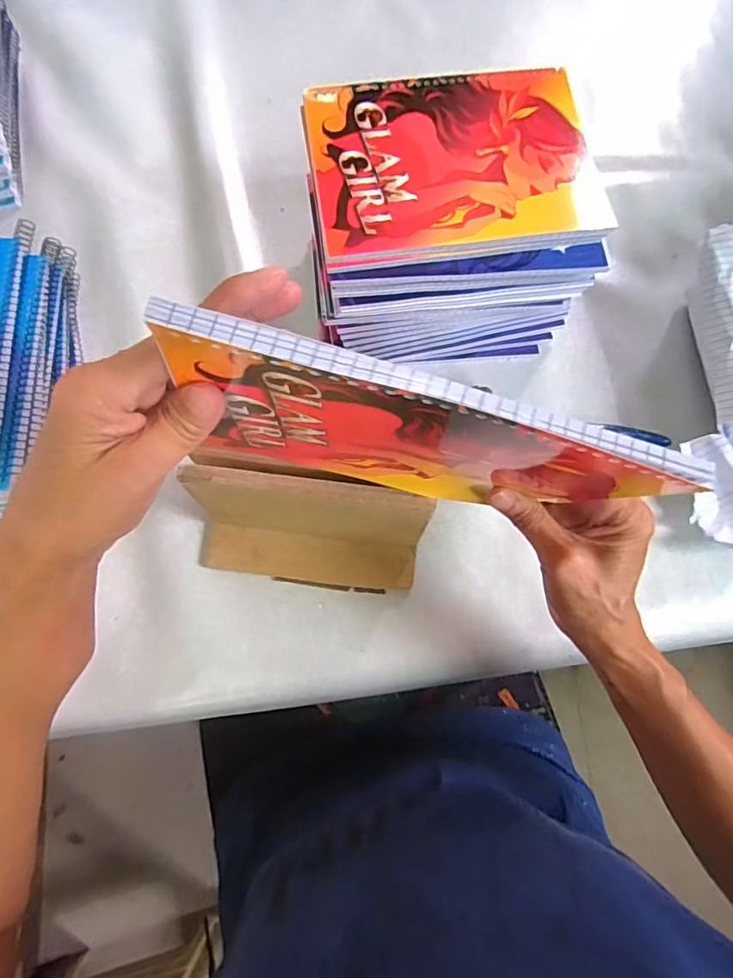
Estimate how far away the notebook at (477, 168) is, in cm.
36.5
